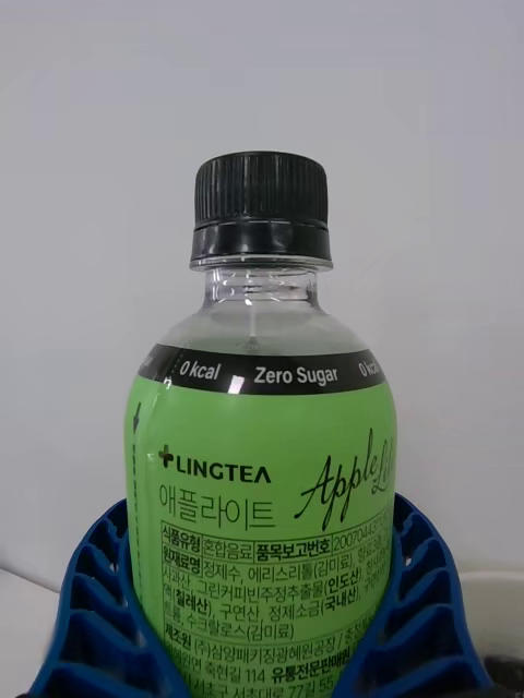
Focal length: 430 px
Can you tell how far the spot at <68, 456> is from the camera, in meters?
0.500 m
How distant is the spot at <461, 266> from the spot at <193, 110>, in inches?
8.9 in
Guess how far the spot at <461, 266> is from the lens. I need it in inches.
10.2 in
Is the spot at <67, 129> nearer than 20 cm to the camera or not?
no
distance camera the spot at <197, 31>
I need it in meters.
0.312 m
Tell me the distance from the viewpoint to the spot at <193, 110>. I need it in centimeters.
32.4 cm
